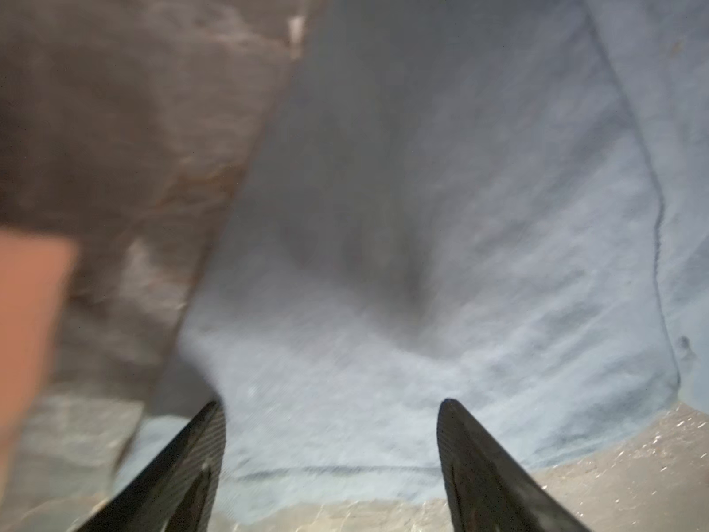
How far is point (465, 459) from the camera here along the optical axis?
7.9cm

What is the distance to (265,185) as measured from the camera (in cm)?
6.8

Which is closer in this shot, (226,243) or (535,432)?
(226,243)

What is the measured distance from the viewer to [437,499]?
0.594 ft

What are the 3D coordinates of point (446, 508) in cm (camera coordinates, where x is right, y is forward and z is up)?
(5.5, 19.1, -13.7)

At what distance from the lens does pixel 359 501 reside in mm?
156

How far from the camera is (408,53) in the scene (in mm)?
64

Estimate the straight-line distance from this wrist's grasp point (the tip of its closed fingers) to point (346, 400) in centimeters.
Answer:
1.9

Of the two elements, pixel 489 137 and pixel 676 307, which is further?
pixel 676 307

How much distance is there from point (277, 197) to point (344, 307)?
0.038 m

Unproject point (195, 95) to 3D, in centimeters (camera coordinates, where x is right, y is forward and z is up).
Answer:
(-3.1, 5.5, 3.1)

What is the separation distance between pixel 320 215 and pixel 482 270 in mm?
59

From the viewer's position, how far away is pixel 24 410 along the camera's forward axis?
7.5cm

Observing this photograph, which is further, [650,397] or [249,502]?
[650,397]

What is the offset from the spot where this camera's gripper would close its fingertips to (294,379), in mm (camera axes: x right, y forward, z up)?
(-12, 5, 12)

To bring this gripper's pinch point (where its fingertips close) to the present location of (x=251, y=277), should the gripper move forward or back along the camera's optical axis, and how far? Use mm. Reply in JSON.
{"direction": "back", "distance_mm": 18}

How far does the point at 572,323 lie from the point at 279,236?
0.123 m

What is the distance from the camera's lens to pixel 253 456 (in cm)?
11.4

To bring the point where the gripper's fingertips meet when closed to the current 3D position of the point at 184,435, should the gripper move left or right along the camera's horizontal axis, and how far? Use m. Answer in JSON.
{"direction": "left", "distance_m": 0.036}

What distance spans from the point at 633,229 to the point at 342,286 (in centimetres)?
10.4

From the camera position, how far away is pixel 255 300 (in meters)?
0.082

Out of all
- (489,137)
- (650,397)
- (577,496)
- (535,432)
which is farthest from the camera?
(577,496)

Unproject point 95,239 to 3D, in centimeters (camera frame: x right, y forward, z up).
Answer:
(-5.7, 6.2, 0.5)

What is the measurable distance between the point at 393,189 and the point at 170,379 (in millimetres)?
82

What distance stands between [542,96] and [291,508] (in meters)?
0.176

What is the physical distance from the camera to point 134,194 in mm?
60

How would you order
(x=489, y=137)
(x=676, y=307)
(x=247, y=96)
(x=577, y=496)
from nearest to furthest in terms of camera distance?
(x=247, y=96) < (x=489, y=137) < (x=676, y=307) < (x=577, y=496)
